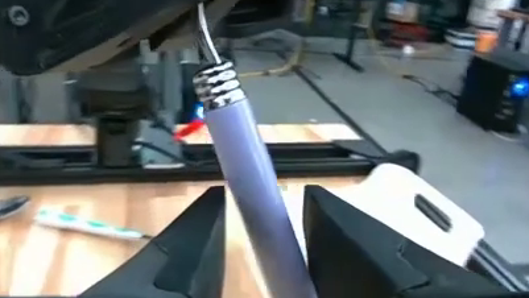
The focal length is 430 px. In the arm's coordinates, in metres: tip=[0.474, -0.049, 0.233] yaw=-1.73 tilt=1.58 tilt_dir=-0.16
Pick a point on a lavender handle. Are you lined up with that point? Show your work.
Lavender handle: at (257, 203)
Spot straight below the gripper: (276, 208)
Offset right in the picture ≈ -0.006 m
Offset up in the picture ≈ -0.006 m
Picture right, in the arm's axes = (cos(yaw), sin(yaw)) = (cos(-1.73), sin(-1.73)) = (-0.159, -0.987)
Picture up, in the arm's axes = (-sin(yaw), cos(yaw)) = (0.987, -0.159)
Move = offset right × picture right + offset up × picture up = -0.006 × (-0.159, -0.987) + (-0.006) × (0.987, -0.159) = (-0.005, 0.007) m
New position = tip + move = (0.474, -0.049) + (-0.005, 0.007) = (0.469, -0.042) m
Distance to move = √((-0.005)² + 0.007²) = 0.009 m
Lined up (within 0.02 m)? 0.009 < 0.02, so yes
